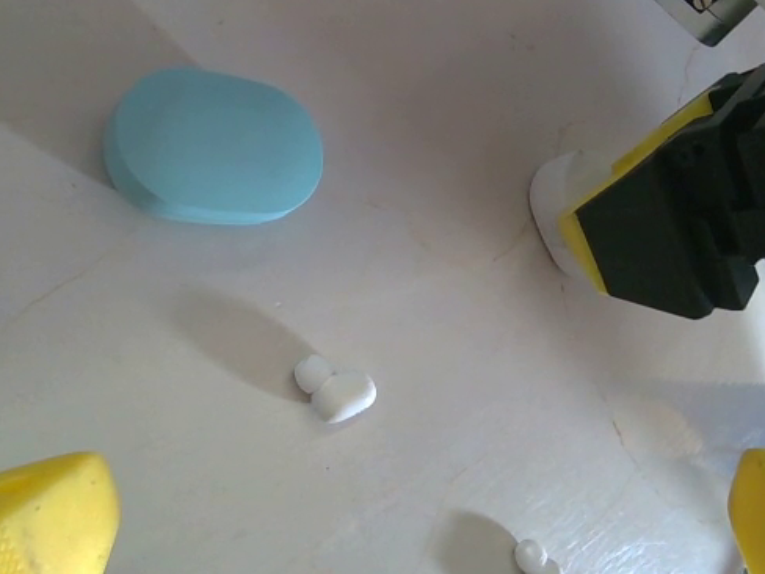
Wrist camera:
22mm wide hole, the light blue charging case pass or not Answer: No
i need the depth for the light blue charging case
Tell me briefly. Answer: About 167mm from the camera.
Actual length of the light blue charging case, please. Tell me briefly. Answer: 59mm end to end.
